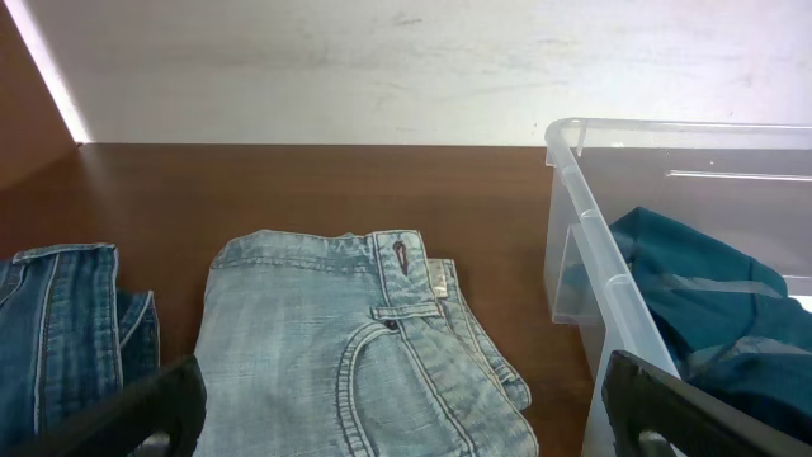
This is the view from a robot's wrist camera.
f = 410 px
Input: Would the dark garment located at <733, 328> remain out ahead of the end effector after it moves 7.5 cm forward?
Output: Yes.
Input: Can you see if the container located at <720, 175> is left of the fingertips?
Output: No.
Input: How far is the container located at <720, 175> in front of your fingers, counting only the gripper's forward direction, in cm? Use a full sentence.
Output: The approach-axis offset between the TCP and the container located at <720, 175> is 23.5 cm.
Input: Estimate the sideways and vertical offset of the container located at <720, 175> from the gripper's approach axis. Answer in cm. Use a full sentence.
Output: The alignment correction needed for the container located at <720, 175> in the gripper's own frame is 24.5 cm to the right and 3.0 cm down.
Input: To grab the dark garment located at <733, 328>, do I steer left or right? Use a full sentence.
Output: To reach the dark garment located at <733, 328>, the hand has to go right.
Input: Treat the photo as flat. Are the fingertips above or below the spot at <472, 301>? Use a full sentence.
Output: The fingertips appear below the spot at <472, 301> in the photo.
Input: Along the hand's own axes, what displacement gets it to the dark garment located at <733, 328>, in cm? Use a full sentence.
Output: Using the gripper's own axes, the move from the fingertips to the dark garment located at <733, 328> is 18.0 cm to the right, 7.5 cm down and 10.7 cm forward.
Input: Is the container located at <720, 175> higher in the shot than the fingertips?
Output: Yes.
